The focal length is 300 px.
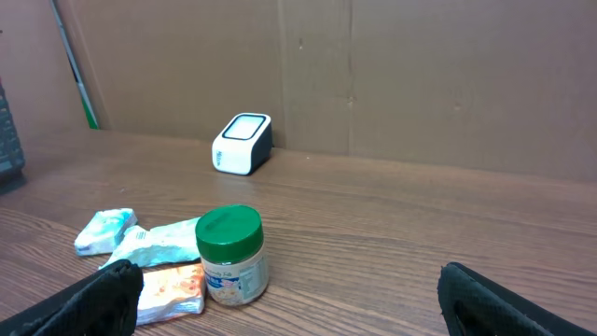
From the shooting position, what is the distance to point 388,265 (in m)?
0.35

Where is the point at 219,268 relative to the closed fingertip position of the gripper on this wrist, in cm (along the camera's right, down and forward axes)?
(-7.2, 6.1, 19.1)

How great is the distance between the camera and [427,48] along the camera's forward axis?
1.690 ft

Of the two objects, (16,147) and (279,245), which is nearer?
(279,245)

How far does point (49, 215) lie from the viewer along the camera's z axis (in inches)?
19.25

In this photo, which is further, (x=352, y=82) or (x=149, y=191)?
(x=352, y=82)

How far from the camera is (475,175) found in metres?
0.54

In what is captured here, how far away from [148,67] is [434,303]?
0.83 meters

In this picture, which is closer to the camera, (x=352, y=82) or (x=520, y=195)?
(x=520, y=195)

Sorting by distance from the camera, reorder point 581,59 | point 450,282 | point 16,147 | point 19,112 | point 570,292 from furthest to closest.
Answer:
point 19,112
point 16,147
point 581,59
point 570,292
point 450,282

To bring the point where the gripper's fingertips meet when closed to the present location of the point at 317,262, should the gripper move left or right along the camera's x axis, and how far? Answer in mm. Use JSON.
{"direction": "right", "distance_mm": 26}

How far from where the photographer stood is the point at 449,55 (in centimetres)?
50.7

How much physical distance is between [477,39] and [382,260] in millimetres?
389

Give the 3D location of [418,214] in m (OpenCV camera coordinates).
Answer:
(0.180, 0.070, 0.443)

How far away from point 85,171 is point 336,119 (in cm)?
54.6

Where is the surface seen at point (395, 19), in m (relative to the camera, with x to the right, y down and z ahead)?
(0.172, -0.253, 0.516)

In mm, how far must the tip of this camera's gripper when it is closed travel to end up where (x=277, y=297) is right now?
248

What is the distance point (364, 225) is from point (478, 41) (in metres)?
0.35

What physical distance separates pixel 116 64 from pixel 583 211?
1067 mm

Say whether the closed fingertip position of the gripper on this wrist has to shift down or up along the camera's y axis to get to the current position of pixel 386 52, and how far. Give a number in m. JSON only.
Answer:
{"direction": "up", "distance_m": 0.240}

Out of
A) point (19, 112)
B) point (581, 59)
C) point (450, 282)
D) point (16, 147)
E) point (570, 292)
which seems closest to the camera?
point (450, 282)

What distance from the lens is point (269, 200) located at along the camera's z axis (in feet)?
1.64

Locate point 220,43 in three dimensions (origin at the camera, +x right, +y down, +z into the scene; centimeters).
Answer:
(-16.7, -27.4, 67.1)

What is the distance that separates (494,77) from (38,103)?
3.940 ft

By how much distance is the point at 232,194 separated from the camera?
1.714ft

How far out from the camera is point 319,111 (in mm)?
640

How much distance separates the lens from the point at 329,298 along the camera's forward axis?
315 millimetres
